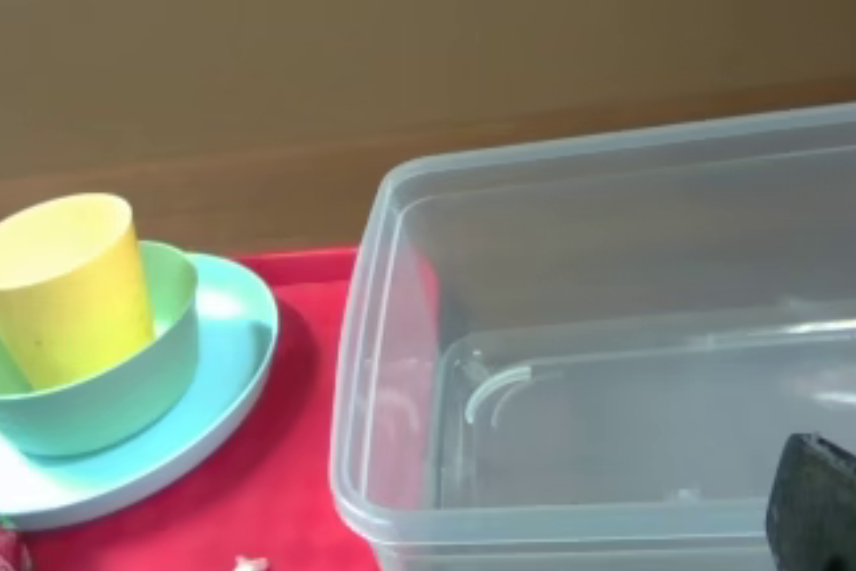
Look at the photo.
Determine if the end effector, advanced 10 inches along its pointing direction, would still be short of the red tray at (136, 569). Answer: nope
How far must you still advance to be level with the yellow cup in inches? Answer: 9.0 inches
Based on the hand-eye camera, up or down to aim at the red tray? Answer: down
Identify whether the red tray is left or right of the gripper in the image. Answer: left
Left or right of the claw is the yellow cup? Answer: left
